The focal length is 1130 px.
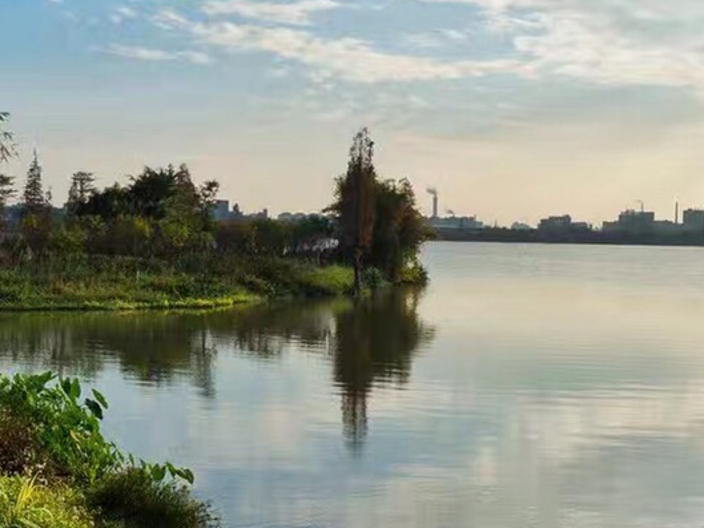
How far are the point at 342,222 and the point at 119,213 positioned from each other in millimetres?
10792

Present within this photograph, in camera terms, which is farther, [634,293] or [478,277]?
[478,277]

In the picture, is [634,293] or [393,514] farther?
[634,293]

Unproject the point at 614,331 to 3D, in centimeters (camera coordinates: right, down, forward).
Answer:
(712, 185, 3089)

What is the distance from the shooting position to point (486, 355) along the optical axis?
80.5ft

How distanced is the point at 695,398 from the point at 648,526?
8863 millimetres

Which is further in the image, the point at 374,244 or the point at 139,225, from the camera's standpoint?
the point at 374,244

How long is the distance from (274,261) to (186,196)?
631 centimetres

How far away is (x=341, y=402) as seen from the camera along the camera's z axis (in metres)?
17.7

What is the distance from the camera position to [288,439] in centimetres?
1439

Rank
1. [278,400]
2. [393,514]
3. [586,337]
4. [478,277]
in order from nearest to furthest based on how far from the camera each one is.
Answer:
[393,514]
[278,400]
[586,337]
[478,277]

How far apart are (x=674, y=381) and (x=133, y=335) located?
12.6 metres

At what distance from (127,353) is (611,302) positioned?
1010 inches

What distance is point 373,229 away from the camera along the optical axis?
53.4 m

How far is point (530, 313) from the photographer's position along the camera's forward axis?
37.7 m

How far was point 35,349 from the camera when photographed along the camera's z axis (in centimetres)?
2288

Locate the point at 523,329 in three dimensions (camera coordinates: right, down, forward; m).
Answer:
(4.73, 1.80, 31.30)

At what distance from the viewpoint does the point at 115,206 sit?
5478cm

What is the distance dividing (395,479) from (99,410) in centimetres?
330

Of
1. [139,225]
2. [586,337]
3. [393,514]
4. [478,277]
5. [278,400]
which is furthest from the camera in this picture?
[478,277]

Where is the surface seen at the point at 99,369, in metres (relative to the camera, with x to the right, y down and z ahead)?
(-4.58, 1.90, 20.38)

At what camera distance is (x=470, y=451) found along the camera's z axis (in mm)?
14009

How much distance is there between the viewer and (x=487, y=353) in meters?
25.0
